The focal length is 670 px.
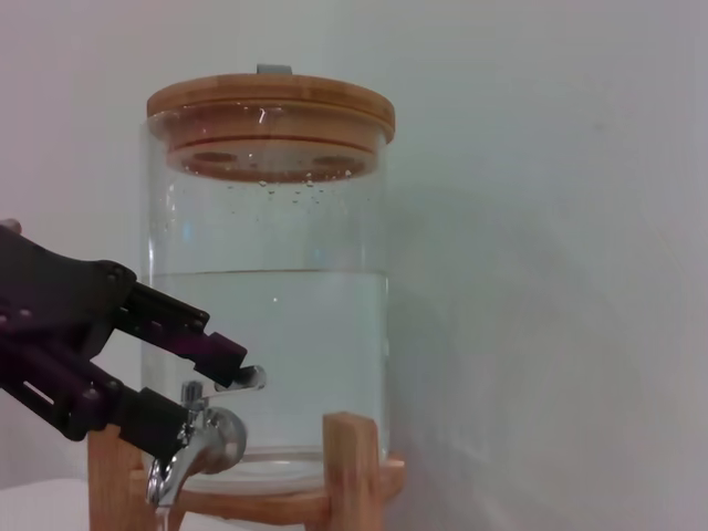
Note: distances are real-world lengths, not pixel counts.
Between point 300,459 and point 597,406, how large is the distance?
19.6 centimetres

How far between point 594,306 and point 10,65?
2.657 feet

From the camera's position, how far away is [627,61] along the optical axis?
1.376 ft

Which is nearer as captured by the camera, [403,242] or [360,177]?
[360,177]

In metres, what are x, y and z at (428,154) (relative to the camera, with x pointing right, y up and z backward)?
(0.050, 0.086, -0.502)

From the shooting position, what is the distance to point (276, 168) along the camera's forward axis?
366mm

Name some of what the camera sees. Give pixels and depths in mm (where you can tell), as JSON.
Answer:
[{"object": "clear glass water jar", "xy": [271, 288]}, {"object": "wooden lid", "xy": [271, 105], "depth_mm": 356}, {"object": "chrome faucet", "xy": [198, 443], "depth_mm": 327}, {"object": "wooden stand", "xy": [349, 476], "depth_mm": 338}]

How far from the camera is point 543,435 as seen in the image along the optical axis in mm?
451

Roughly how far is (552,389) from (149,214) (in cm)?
28.0

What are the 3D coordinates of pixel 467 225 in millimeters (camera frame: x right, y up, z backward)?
(76, 32, -483)

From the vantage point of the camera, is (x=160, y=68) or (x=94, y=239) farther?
(x=94, y=239)

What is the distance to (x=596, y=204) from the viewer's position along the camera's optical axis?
429 mm

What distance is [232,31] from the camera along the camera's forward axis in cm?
63.1

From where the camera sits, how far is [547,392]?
1.472 feet

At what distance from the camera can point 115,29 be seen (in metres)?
0.742

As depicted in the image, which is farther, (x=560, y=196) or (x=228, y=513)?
(x=560, y=196)

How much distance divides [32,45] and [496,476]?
76.0 cm

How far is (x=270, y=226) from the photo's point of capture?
1.199 ft
